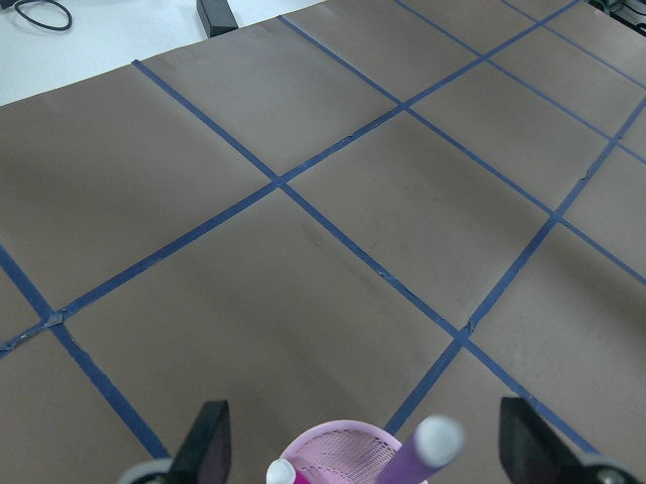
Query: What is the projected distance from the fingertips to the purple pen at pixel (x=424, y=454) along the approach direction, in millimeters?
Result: 23
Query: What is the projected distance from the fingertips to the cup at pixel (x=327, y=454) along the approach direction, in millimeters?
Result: 105
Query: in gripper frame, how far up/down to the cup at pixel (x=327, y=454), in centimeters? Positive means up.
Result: -7.8
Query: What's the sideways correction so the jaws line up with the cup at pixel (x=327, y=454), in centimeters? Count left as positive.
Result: 1.2
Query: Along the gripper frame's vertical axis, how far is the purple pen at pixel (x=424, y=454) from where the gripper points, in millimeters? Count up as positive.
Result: -29
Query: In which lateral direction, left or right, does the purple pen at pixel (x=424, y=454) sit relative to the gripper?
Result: right
